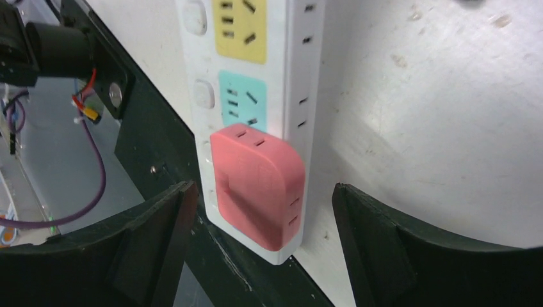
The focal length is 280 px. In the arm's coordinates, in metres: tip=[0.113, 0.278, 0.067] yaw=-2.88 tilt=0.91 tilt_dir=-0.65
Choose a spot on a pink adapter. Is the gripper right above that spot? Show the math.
Pink adapter: at (257, 162)
Going straight down, the gripper lands at: (263, 187)
Gap right in the picture ≈ 0.003 m
Gap up in the picture ≈ 0.016 m
Picture right, in the arm's axes = (cos(yaw), sin(yaw)) = (cos(-2.88), sin(-2.88)) = (-0.966, -0.259)
Picture up, in the arm's axes = (-sin(yaw), cos(yaw)) = (0.259, -0.966)
Move = gap right × picture right + gap up × picture up = 0.003 × (-0.966, -0.259) + 0.016 × (0.259, -0.966) = (0.001, -0.016) m
New position = tip + move = (0.113, 0.278) + (0.001, -0.016) = (0.114, 0.262) m
Distance to move = √(0.001² + (-0.016)²) = 0.016 m
Lined up (within 0.02 m)? 0.016 < 0.02, so yes
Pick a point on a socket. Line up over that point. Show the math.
Socket: at (244, 95)
Going straight down, the gripper lands at: (263, 187)
Gap right in the picture ≈ -0.010 m
Gap up in the picture ≈ 0.048 m
Picture right, in the arm's axes = (cos(yaw), sin(yaw)) = (cos(-2.88), sin(-2.88)) = (-0.966, -0.259)
Picture up, in the arm's axes = (-sin(yaw), cos(yaw)) = (0.259, -0.966)
Move = gap right × picture right + gap up × picture up = -0.010 × (-0.966, -0.259) + 0.048 × (0.259, -0.966) = (0.022, -0.044) m
New position = tip + move = (0.113, 0.278) + (0.022, -0.044) = (0.135, 0.234) m
Distance to move = √(0.022² + (-0.044)²) = 0.049 m
Lined up already (within 0.02 m)? 0.049 ≥ 0.02, so no
